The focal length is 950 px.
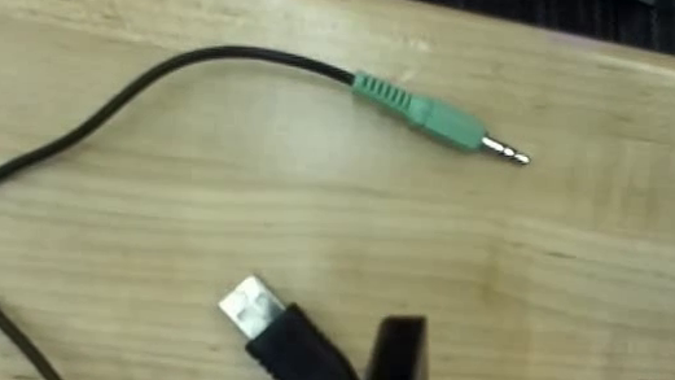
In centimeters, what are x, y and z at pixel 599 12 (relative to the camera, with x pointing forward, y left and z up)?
(126.3, -35.3, 24.2)

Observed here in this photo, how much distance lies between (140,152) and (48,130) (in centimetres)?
2.3

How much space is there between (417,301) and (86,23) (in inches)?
4.28

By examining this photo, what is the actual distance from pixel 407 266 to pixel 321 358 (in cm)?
3.3

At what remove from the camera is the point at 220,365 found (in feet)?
0.833

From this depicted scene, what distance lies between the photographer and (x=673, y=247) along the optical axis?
9.83 inches

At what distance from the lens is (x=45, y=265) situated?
0.256 m

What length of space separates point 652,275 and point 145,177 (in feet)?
0.445

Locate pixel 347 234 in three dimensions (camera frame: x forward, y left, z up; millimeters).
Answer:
(254, -3, -12)

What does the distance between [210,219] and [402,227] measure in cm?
4.9

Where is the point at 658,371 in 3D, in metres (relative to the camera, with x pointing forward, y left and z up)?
(0.249, -0.088, -0.050)

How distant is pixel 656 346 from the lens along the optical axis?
24.9cm

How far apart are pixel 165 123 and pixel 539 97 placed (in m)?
0.097

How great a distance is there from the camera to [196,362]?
254mm

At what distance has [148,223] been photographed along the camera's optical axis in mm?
255

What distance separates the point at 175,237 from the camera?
25.5 centimetres

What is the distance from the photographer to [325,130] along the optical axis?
0.255 meters

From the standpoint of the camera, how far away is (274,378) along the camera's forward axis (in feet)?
0.807
